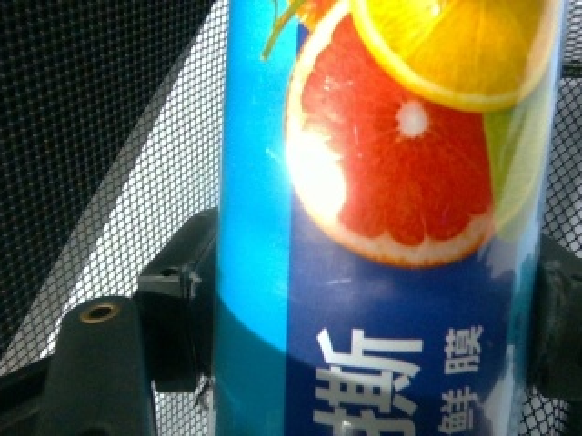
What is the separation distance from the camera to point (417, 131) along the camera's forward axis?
48mm

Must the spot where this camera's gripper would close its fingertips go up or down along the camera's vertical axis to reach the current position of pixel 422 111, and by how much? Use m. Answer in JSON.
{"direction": "up", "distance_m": 0.020}

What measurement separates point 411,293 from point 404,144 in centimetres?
2.0

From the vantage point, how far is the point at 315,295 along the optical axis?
5.3 centimetres

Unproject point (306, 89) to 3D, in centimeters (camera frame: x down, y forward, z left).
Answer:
(-1.6, 5.1, -0.2)

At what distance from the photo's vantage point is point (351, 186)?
1.98 inches

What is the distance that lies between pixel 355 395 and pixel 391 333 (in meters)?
0.011

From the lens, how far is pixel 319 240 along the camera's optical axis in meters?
0.052

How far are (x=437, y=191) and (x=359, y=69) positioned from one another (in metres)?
0.018

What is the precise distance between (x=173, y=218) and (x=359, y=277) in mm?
211

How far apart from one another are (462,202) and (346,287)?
0.019 meters

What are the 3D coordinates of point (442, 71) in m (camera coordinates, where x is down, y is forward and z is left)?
(-0.018, 0.047, -0.019)

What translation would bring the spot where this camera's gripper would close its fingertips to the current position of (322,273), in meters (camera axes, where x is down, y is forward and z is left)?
(0.001, -0.059, 0.011)

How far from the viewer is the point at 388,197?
0.163 ft

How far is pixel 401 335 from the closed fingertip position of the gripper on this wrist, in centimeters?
6.0

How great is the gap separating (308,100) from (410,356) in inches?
1.46

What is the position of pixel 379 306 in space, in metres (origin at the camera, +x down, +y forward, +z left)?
(0.012, 0.052, -0.012)

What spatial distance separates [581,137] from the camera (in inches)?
5.98

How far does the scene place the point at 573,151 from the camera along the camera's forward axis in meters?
0.152

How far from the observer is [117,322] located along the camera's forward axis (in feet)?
0.211

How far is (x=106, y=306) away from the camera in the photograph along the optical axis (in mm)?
69
